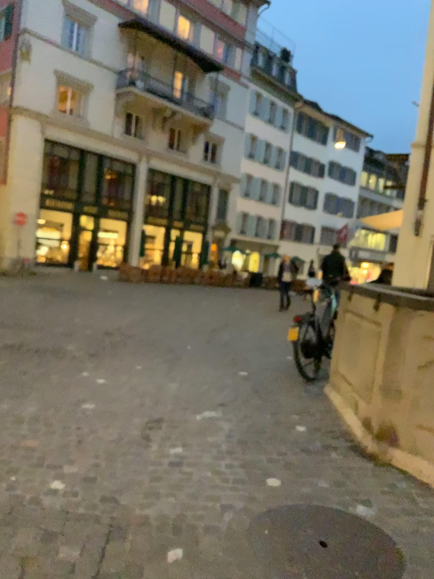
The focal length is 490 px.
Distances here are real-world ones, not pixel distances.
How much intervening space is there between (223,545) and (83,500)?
0.77 meters

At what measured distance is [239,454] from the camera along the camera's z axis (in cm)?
318

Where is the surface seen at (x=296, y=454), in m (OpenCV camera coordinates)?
(0.53, 1.14, 3.23)

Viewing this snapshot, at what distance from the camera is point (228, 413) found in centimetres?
395

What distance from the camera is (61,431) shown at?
3293mm

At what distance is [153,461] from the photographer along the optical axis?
3.00 m

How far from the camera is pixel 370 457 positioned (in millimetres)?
3236

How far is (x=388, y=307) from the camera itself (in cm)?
334

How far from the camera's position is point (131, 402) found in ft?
13.2

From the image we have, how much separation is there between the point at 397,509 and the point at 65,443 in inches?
79.5

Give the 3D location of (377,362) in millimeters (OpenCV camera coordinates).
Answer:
(1149, 560, 3467)

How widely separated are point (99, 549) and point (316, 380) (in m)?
3.19

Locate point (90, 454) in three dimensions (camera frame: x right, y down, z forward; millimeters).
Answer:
(-776, 1058, 3006)

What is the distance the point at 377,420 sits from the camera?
11.1 feet

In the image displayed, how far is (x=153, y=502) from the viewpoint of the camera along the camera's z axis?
2.54 m

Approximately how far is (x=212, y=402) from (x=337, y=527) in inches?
74.9
